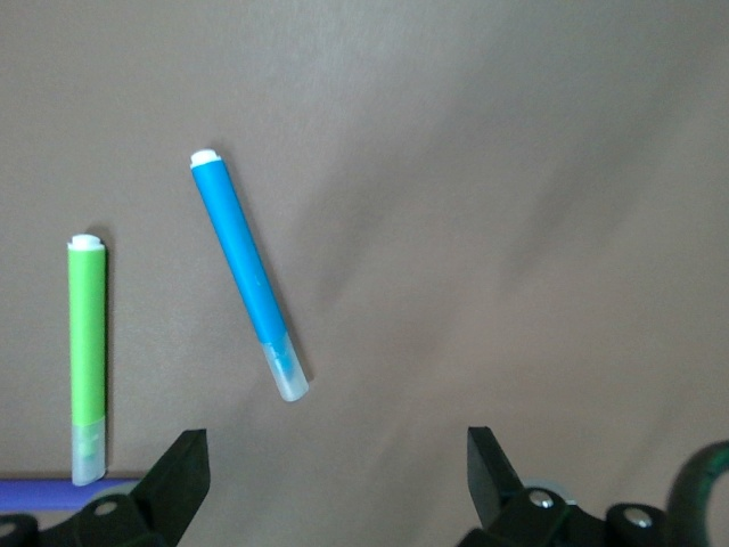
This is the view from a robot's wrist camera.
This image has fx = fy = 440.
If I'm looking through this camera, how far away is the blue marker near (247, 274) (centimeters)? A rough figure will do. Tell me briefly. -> In camera coordinates, the blue marker near (247, 274) has a depth of 21 cm.
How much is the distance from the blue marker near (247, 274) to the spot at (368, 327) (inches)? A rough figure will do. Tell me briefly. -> The blue marker near (247, 274) and the spot at (368, 327) sit about 3 in from each other.
